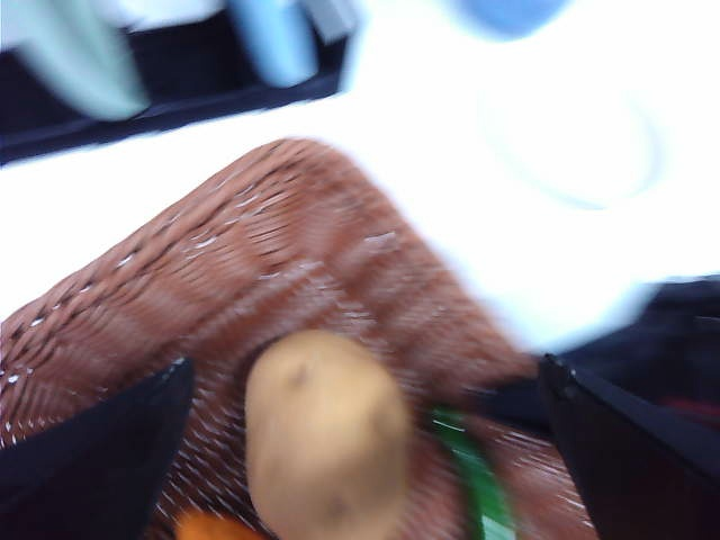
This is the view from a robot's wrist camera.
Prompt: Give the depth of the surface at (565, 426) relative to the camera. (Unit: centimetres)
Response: 9.5 cm

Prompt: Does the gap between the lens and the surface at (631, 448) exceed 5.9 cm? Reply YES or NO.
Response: YES

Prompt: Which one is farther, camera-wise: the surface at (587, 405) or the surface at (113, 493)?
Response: The surface at (587, 405)

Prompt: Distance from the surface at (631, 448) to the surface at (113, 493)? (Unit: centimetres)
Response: 7.1 cm

